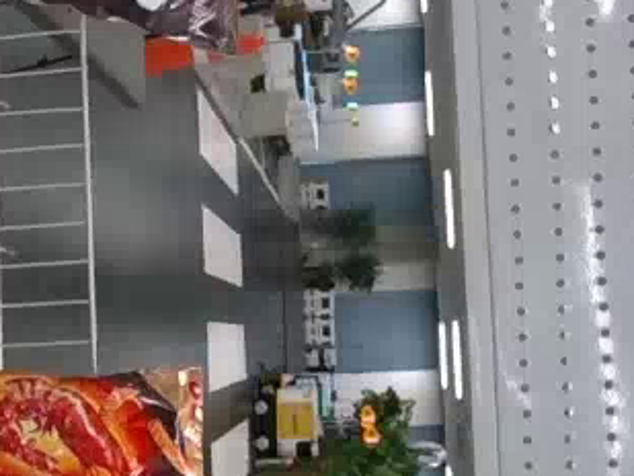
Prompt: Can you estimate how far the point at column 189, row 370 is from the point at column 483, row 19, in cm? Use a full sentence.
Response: A string stretched from the point at column 483, row 19 to the point at column 189, row 370 would measure 29.0 cm.

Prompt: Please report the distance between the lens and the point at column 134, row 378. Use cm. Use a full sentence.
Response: Relative to the camera, the point at column 134, row 378 sits at a depth of 49.6 cm.

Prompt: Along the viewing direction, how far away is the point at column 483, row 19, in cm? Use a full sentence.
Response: The camera sees the point at column 483, row 19 at a depth of 52.9 cm.

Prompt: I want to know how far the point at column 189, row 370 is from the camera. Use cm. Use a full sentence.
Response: Along the camera's viewing axis, the point at column 189, row 370 is 52.2 cm out.

